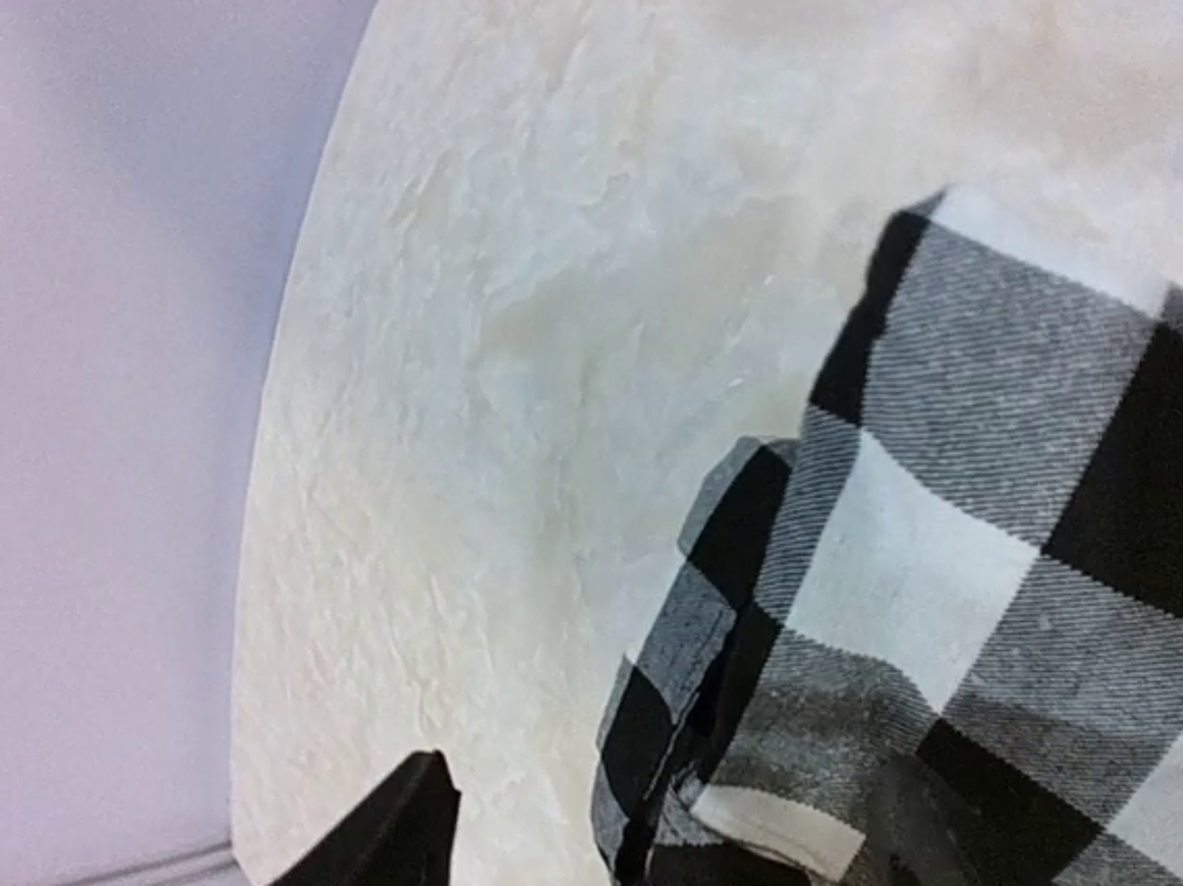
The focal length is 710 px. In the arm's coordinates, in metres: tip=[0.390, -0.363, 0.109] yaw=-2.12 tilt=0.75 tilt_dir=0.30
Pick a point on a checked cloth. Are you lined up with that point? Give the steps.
Checked cloth: pixel (1026, 565)
Going straight down, the gripper lands at: (789, 709)
Error right in the image ≈ 0.044 m
Error up in the image ≈ 0.032 m
Image right, in the arm's axes = (cos(yaw), sin(yaw)) = (cos(-2.12), sin(-2.12)) = (-0.522, -0.853)
Image up, in the arm's axes = (-sin(yaw), cos(yaw)) = (0.853, -0.522)
Move = error right × image right + error up × image up = 0.044 × (-0.522, -0.853) + 0.032 × (0.853, -0.522) = (0.004, -0.054) m
Target = tip + move = (0.390, -0.363) + (0.004, -0.054) = (0.394, -0.417) m
Length of the move = √(0.004² + (-0.054)²) = 0.054 m
Lined up (within 0.02 m)? 0.054 ≥ 0.02, so no
